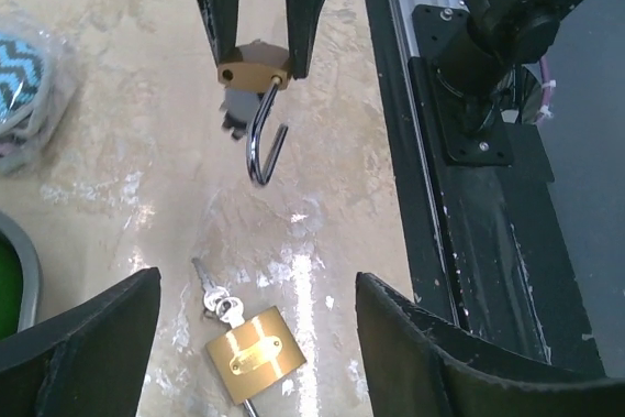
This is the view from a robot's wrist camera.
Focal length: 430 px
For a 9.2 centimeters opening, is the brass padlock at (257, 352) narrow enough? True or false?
True
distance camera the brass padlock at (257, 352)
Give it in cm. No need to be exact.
I'd say 29 centimeters.
